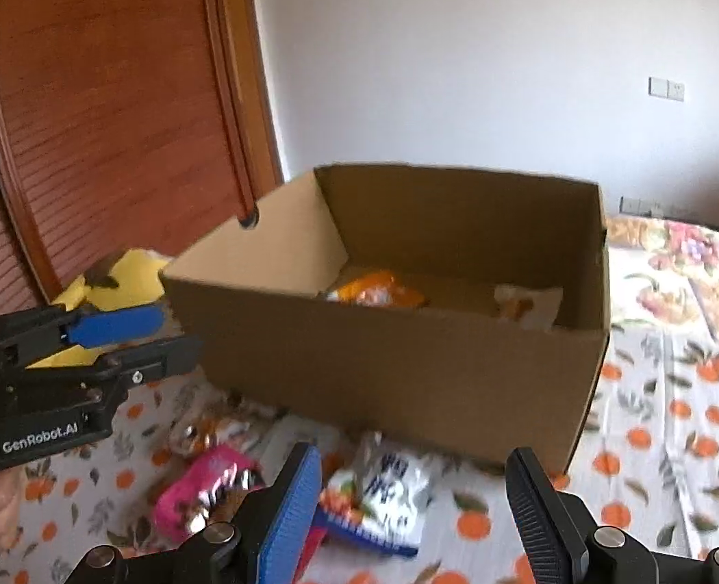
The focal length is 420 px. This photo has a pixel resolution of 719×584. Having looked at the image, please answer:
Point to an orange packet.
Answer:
[380,288]

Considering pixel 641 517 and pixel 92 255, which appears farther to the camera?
pixel 92 255

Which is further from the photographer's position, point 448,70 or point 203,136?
point 448,70

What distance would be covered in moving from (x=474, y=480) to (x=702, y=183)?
203.4cm

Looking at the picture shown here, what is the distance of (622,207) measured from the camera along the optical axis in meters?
1.702

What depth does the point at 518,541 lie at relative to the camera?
20.1cm

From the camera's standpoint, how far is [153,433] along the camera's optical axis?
32.4cm

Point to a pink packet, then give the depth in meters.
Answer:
(198,487), 0.238 meters

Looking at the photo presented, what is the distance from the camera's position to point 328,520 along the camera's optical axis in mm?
212

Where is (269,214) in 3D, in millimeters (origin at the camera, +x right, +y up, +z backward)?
(-88, 76, -401)

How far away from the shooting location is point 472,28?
1.574 m

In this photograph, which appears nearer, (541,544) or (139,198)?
(541,544)

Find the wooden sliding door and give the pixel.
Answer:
(82, 96)

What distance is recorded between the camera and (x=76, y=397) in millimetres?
138

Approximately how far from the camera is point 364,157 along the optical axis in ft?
7.013

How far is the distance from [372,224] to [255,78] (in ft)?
6.237

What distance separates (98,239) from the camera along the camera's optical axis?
2.601 feet

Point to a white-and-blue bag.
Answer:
(387, 493)

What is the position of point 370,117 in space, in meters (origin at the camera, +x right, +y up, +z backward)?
(0.037, 0.884, -2.002)

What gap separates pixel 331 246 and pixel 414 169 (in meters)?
0.132

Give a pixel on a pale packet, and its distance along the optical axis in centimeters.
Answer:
(527,302), 36.1 centimeters

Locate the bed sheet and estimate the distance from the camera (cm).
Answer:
[664,473], 20.8 cm

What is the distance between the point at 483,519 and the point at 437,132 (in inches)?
76.72
